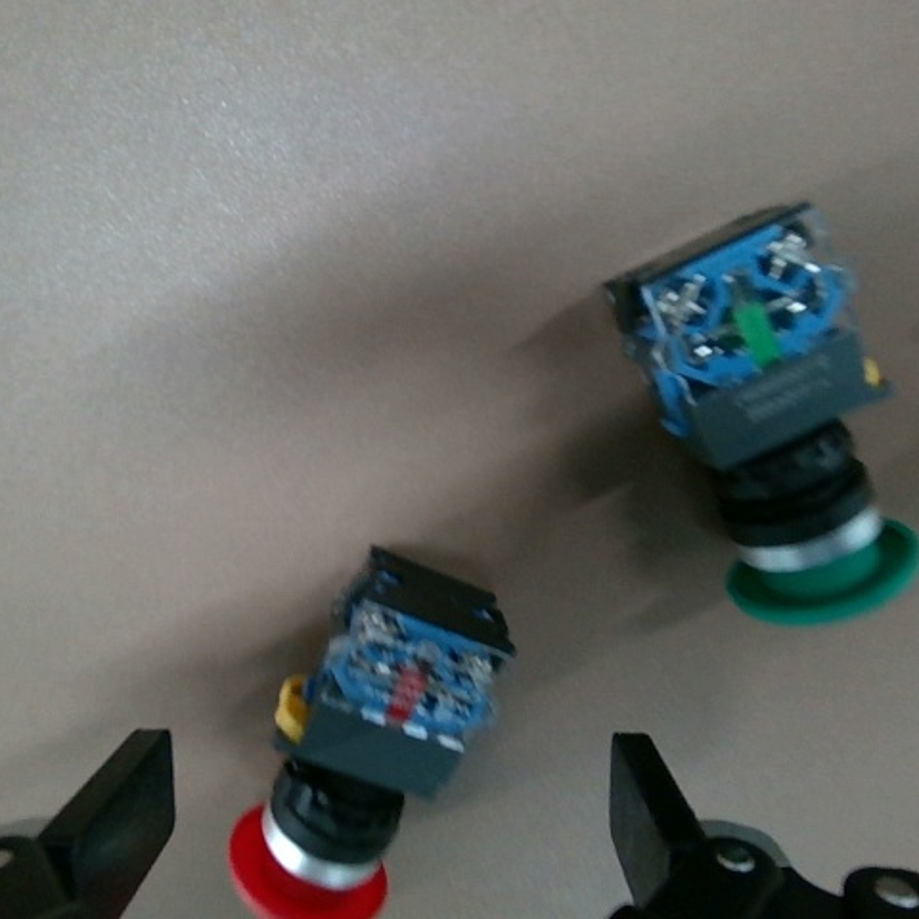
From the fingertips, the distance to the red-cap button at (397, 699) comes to 2.1 cm.
